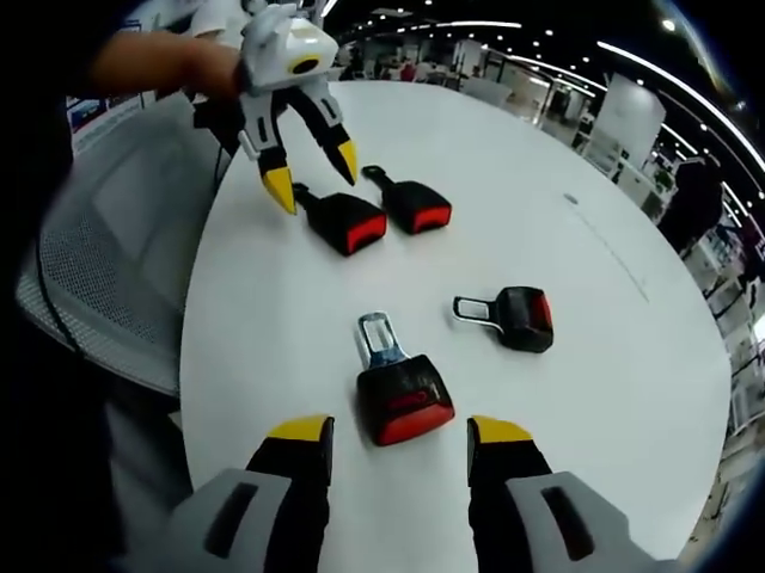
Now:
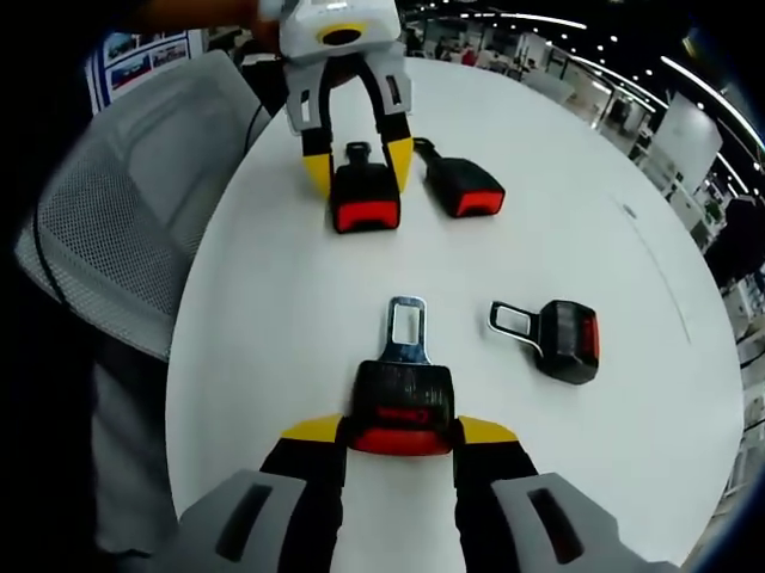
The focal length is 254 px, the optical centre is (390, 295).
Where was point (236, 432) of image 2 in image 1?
[257, 444]
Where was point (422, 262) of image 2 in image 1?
[390, 275]
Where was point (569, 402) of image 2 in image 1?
[533, 370]
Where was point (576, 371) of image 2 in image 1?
[536, 342]
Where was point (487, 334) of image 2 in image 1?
[454, 324]
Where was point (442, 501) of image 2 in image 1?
[448, 467]
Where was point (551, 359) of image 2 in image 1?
[511, 335]
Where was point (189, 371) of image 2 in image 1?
[202, 399]
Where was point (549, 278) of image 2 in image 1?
[499, 271]
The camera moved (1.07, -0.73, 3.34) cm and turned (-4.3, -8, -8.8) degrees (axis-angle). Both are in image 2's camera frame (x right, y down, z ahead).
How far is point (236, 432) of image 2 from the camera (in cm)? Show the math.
In image 1: (257, 444)
Lens distortion: too large to triangulate
Depth ≈ 11.5 cm
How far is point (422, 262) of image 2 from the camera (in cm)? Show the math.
In image 1: (390, 275)
Lens distortion: small
Without the rotation = (390, 275) rotated by (4.3, 8, 8.8) degrees = (430, 258)
Parallax in x = 430 − 422 = 8 px, too small to triangulate
Depth ≈ 18.4 cm
